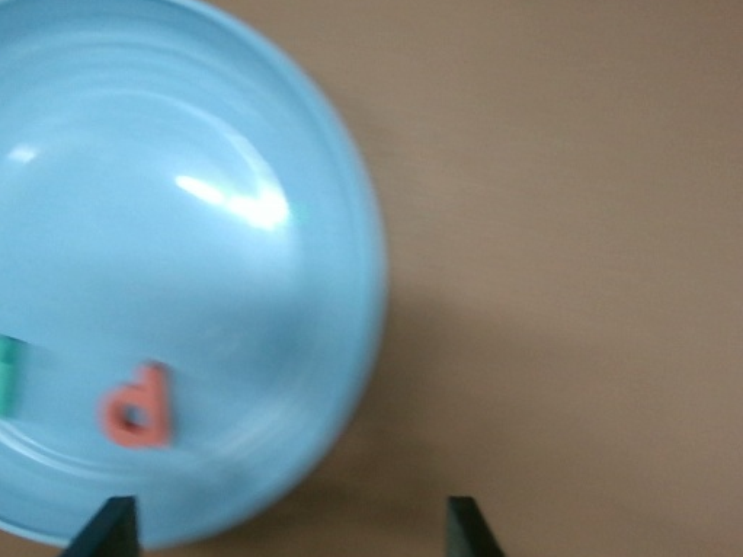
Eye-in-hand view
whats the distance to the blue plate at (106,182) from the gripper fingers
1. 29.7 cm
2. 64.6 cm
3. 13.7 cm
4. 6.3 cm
3
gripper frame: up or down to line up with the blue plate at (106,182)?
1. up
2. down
1
